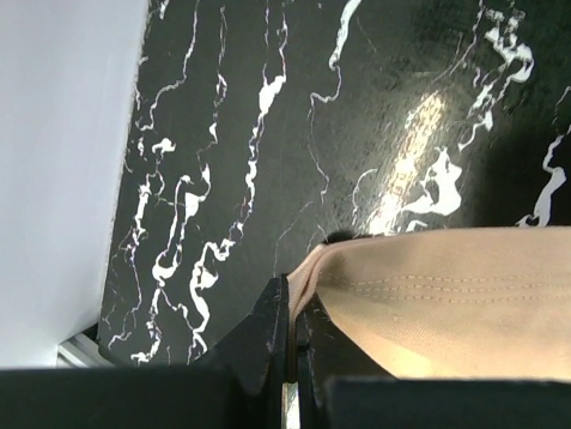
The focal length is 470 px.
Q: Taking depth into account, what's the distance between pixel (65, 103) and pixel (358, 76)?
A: 22.0 cm
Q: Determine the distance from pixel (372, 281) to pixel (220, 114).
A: 19.2 cm
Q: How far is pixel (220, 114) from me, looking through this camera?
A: 33.1 cm
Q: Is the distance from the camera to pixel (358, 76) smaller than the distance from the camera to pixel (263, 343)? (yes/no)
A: no
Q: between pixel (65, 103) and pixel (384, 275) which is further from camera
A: pixel (65, 103)
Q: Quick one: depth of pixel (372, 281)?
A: 18.5 cm
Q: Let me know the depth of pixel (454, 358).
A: 20.8 cm
